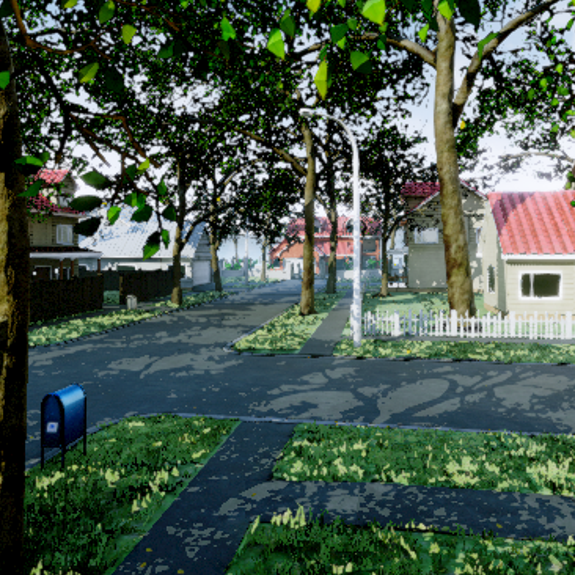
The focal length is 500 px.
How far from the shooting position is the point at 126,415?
11.7 metres

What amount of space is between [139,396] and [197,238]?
35.9 m

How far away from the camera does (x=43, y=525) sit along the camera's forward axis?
6.99 metres

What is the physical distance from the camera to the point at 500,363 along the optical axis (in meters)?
16.7

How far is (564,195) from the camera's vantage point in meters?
26.3

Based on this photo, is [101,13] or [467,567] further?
[467,567]

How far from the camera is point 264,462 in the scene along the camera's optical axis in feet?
29.4

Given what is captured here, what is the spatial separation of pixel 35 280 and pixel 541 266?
99.8ft

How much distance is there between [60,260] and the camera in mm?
33109

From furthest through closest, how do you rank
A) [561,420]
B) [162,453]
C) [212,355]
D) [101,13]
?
[212,355], [561,420], [162,453], [101,13]

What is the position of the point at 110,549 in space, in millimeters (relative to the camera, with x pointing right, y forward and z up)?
(-2137, 6475, -3148)

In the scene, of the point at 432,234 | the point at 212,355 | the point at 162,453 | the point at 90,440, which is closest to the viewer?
the point at 162,453

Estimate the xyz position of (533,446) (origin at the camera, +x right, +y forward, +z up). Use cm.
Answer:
(450, 934, -287)

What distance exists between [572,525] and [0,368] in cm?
720

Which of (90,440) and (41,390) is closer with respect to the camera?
(90,440)

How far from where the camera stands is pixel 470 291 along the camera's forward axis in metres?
22.2

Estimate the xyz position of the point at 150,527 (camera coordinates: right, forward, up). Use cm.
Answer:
(-179, 695, -311)

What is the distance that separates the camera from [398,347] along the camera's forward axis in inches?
751

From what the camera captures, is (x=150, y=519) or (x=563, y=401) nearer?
(x=150, y=519)

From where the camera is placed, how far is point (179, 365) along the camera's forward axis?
16736mm

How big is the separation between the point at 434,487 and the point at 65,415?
6033mm

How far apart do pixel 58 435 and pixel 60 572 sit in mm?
3208

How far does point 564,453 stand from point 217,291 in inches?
1492
